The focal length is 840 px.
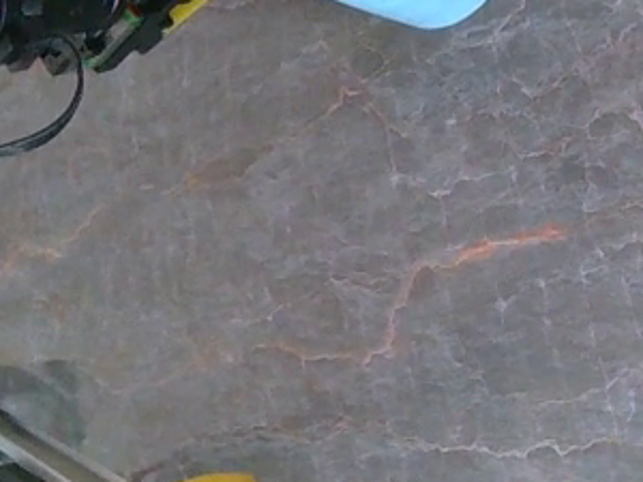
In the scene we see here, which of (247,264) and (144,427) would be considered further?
(144,427)

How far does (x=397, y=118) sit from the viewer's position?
1.246 ft

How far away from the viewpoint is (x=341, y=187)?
40.6 cm

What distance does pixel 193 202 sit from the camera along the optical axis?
48.7 cm

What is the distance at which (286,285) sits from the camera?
17.10 inches

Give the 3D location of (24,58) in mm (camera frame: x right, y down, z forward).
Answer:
(-101, -63, 304)

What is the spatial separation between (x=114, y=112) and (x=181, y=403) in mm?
185

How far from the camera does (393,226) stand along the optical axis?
383 millimetres

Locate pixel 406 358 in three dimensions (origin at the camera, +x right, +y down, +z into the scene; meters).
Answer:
(0.039, 0.053, 0.379)

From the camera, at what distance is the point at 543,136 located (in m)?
0.326

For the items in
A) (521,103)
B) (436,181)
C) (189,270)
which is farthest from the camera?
(189,270)

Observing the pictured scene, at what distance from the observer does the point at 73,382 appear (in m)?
0.580

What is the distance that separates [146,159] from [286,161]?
0.121 m

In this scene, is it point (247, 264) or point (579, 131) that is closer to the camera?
point (579, 131)

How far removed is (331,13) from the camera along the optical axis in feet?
1.340

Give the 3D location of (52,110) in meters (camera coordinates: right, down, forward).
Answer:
(-0.179, -0.089, 0.594)

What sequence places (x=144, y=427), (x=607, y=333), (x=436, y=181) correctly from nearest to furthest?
(x=607, y=333), (x=436, y=181), (x=144, y=427)

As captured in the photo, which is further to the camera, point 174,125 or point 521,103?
point 174,125

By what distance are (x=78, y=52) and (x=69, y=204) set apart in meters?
0.261

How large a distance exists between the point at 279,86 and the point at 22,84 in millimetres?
267

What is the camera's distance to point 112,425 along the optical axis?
54.8 centimetres

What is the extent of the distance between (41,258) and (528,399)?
38.9 centimetres
